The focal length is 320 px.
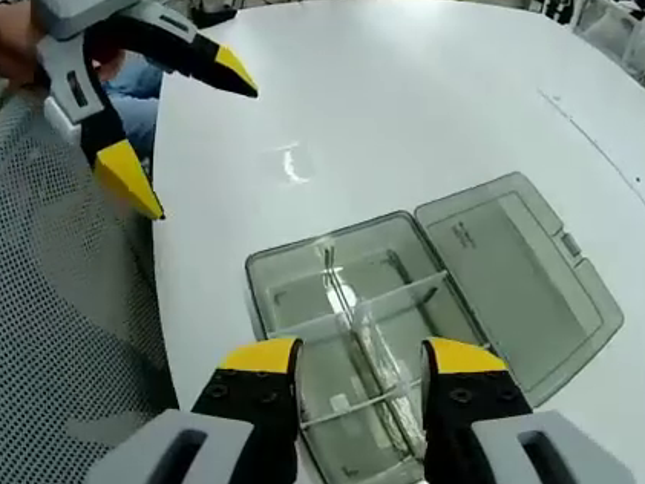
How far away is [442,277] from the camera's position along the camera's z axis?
0.632 feet

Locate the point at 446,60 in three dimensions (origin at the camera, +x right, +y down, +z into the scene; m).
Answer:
(0.202, -0.295, 0.443)

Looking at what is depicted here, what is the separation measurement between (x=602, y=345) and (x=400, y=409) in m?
0.153

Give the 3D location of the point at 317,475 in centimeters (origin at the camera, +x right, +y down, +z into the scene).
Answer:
(-0.6, 15.1, 16.8)

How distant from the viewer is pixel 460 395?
0.073 metres

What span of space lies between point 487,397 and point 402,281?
0.174m

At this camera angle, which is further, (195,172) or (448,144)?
(448,144)

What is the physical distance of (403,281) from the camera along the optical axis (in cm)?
24.1

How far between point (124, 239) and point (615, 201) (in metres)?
0.552

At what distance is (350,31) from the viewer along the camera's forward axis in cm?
49.2

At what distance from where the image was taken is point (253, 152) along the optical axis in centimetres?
31.7

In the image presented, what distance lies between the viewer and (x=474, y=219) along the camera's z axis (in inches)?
9.00

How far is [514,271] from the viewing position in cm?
20.5

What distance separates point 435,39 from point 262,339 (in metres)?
0.583

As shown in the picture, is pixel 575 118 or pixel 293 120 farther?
pixel 575 118

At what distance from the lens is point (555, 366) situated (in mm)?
161

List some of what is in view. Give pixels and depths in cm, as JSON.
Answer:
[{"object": "box", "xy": [294, 284], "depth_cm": 24.0}]
